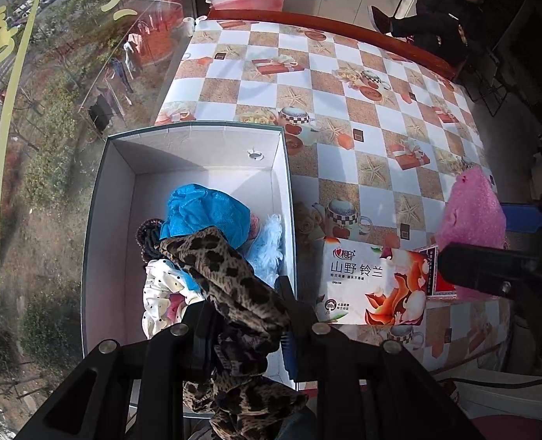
Which is the more distant of the point at 71,301 and the point at 239,143?
1: the point at 71,301
2: the point at 239,143
Answer:
1
In three-dimensional space, how far apart are the point at 71,301 and the point at 141,330?
1: 669 mm
2: 1257 mm
Answer:
2
Which has the larger depth value, the point at 214,314 or the point at 235,27?
1: the point at 214,314
2: the point at 235,27
Answer:
2
Hey, which is nearer the camera, the point at 385,224 or the point at 270,139?
1: the point at 270,139
2: the point at 385,224
Answer:
1
